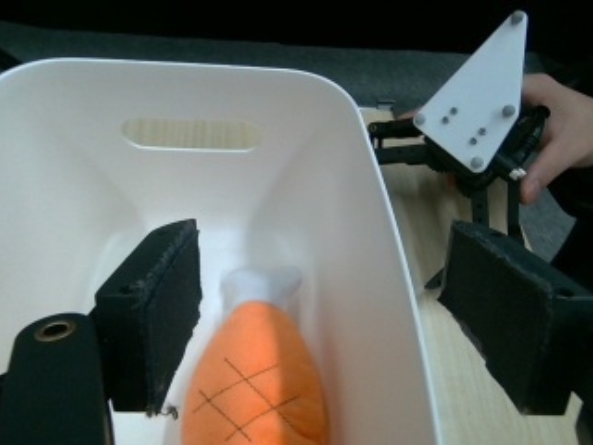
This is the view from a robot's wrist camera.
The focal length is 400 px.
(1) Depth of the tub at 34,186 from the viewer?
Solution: Depth: 226 mm.
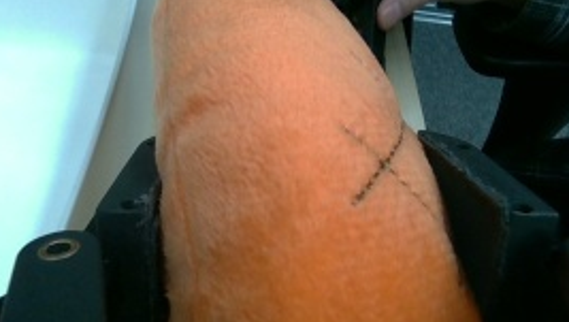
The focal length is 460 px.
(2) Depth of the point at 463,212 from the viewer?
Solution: Depth: 79 mm.
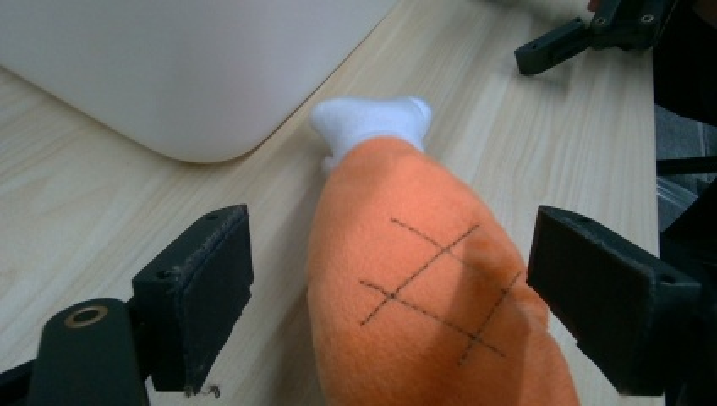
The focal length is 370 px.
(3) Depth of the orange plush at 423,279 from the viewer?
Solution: Depth: 99 mm.
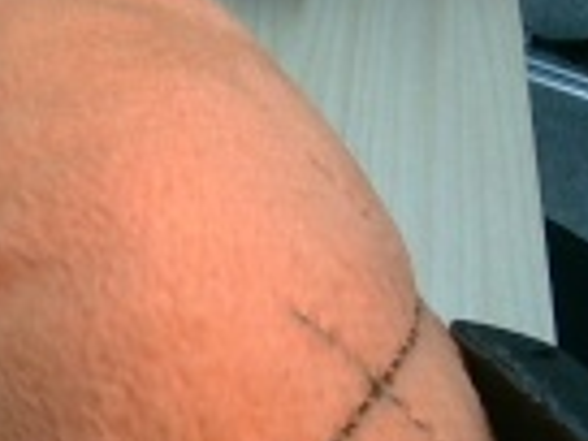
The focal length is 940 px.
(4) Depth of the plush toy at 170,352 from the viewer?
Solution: Depth: 70 mm.
